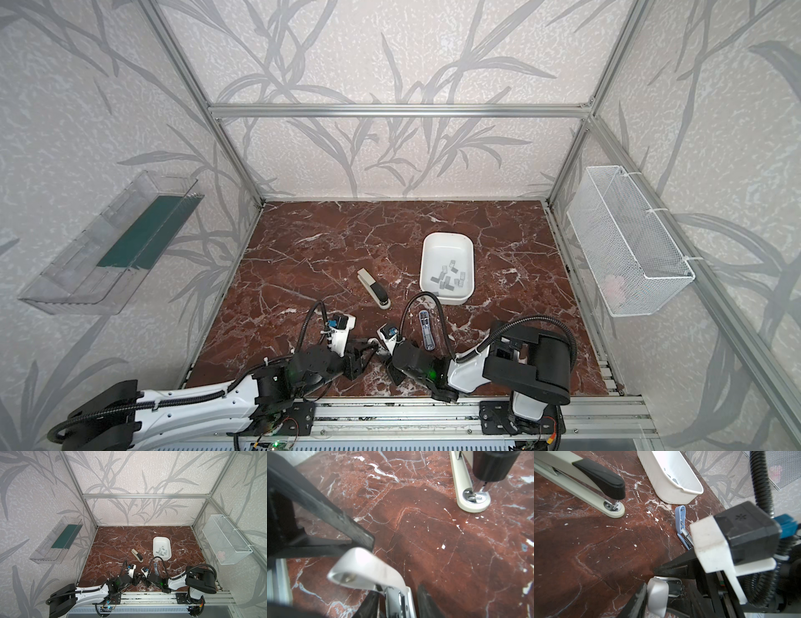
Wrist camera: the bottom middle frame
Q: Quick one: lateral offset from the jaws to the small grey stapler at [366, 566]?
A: Around 0.6in to the left.
